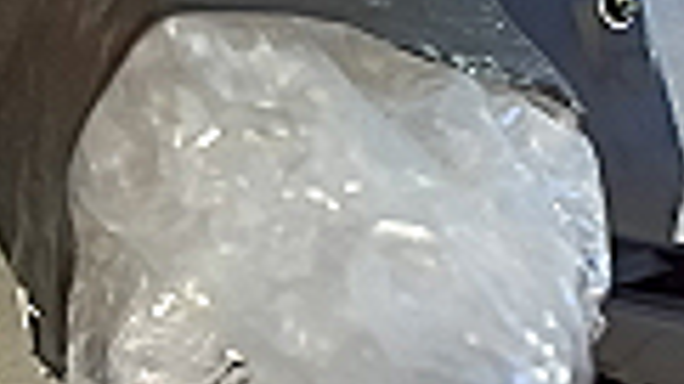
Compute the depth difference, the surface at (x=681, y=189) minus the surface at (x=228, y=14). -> 408 millimeters
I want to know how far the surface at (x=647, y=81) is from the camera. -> 548 millimeters
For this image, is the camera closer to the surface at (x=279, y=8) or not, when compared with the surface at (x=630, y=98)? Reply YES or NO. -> YES
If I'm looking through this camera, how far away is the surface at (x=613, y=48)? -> 538 millimeters
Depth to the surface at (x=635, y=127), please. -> 527 millimeters
